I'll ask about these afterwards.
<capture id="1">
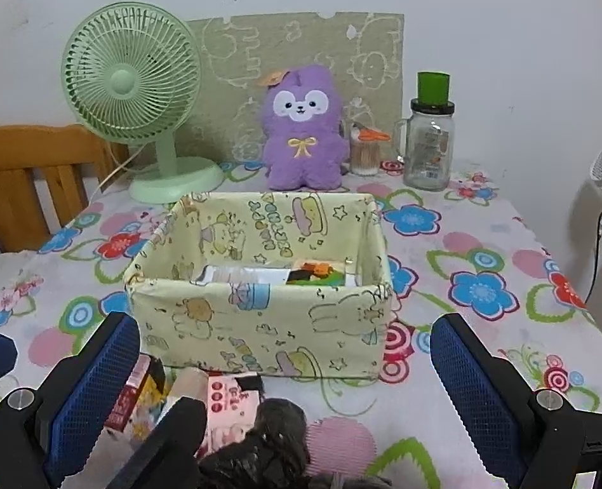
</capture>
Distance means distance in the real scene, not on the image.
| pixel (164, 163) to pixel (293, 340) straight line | 18.5 in. |
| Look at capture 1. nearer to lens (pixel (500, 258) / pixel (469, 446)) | Pixel (469, 446). |
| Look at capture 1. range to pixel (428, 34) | 23.8 in. |
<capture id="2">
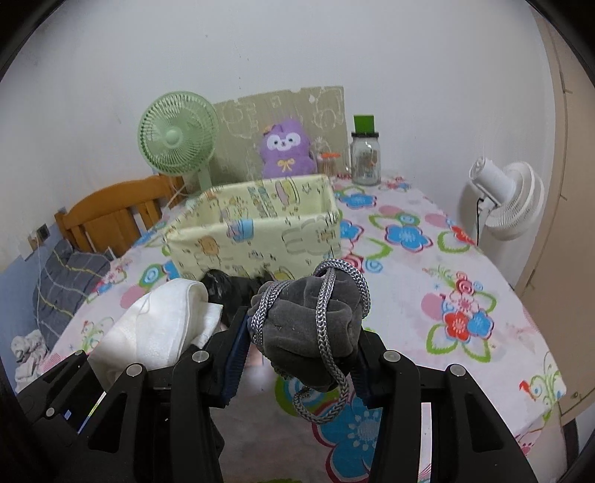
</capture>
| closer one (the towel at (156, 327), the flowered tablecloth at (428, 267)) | The towel. |
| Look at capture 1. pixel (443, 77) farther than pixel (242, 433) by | 10.5 in. |
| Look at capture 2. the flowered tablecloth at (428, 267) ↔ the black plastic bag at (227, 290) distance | 10.0 in. |
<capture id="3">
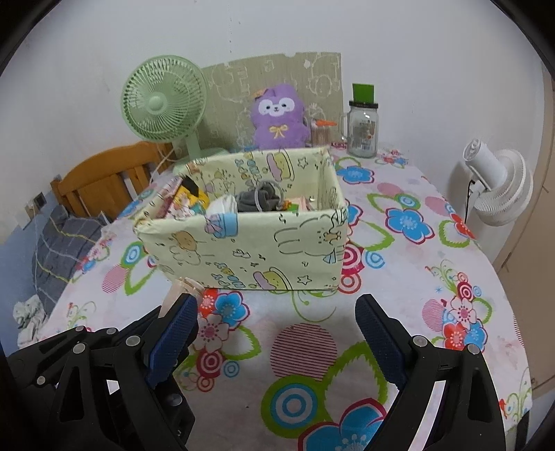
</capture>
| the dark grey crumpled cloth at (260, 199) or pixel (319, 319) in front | Pixel (319, 319). |
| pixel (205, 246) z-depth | 7.0 in. |
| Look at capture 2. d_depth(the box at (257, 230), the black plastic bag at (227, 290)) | 2.2 in. |
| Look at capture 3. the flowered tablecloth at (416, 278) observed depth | 8.0 in. |
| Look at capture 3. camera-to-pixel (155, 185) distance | 19.9 in. |
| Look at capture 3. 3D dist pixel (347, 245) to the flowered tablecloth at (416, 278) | 3.8 in. |
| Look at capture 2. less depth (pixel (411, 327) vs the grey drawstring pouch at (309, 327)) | The grey drawstring pouch at (309, 327). |
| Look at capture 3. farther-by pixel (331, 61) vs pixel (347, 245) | 6.5 in. |
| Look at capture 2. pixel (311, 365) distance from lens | 3.0 in. |
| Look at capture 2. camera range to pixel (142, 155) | 17.5 in. |
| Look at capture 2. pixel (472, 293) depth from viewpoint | 8.6 in. |
